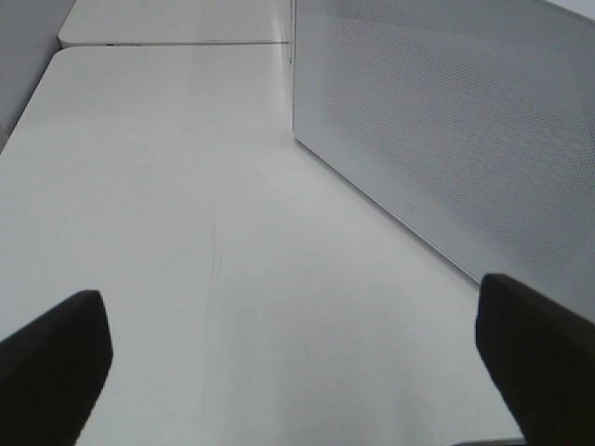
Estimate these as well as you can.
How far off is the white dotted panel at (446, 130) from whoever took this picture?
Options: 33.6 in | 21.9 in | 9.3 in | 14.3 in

14.3 in

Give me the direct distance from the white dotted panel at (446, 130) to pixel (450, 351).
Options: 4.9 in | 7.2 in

7.2 in

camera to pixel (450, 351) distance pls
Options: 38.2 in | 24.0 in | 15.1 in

15.1 in

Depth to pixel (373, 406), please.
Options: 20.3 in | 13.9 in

13.9 in

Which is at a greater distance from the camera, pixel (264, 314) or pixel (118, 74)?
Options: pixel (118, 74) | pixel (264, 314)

pixel (118, 74)

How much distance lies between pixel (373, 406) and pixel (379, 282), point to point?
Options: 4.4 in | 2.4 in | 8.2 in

4.4 in

